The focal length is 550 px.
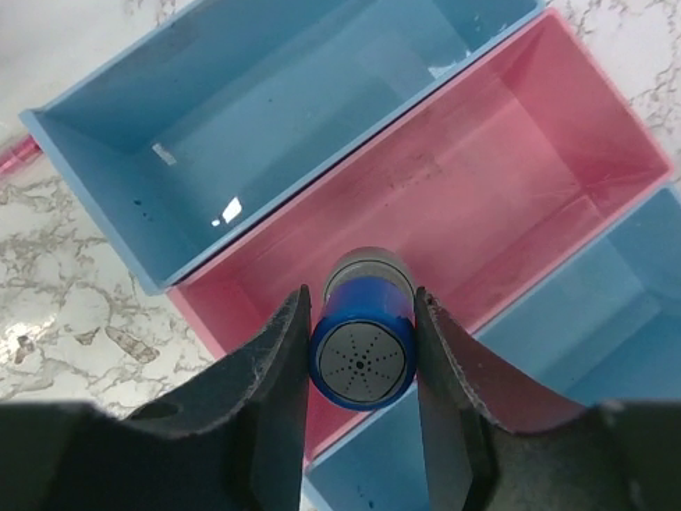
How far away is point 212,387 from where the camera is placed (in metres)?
0.084

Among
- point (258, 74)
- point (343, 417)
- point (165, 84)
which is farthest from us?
point (258, 74)

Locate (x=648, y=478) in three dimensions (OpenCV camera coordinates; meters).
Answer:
(0.018, 0.013, 0.031)

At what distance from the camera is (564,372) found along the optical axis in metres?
0.257

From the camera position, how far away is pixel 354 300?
0.438ft

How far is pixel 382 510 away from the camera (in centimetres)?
22.8

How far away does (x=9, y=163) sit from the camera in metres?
0.245

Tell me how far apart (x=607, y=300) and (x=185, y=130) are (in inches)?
8.48

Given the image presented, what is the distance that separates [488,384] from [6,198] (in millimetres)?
250

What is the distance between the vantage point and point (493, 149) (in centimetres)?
25.4

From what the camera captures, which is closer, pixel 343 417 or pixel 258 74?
pixel 343 417

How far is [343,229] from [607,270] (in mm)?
129

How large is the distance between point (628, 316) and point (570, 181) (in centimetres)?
7.2

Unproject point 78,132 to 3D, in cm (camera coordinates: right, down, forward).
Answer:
(-9.7, -4.6, 20.5)

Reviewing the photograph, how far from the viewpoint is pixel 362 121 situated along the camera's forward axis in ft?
0.826

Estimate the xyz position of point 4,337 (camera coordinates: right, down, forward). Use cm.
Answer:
(-15.3, 3.7, 25.8)

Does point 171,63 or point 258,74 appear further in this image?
point 258,74

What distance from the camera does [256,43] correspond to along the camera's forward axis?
234 millimetres

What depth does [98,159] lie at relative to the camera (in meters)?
0.209

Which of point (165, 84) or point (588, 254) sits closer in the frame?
point (165, 84)

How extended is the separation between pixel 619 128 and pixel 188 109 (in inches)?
7.16

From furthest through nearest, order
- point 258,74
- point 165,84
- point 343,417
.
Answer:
point 258,74 → point 165,84 → point 343,417

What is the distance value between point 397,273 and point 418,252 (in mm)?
96
